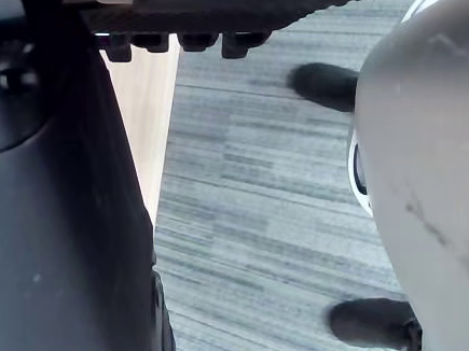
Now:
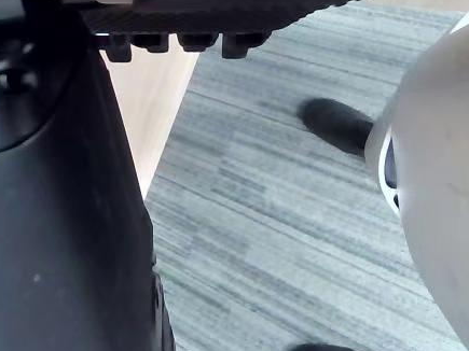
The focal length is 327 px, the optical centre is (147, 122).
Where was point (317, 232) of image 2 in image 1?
[331, 194]
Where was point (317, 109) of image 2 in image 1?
[306, 75]
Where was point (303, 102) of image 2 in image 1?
[291, 72]
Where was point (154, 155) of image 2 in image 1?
[157, 156]
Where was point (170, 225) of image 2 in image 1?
[189, 219]
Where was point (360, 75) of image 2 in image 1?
[341, 34]
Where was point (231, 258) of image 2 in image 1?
[253, 238]
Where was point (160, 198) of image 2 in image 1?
[173, 195]
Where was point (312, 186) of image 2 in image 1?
[316, 152]
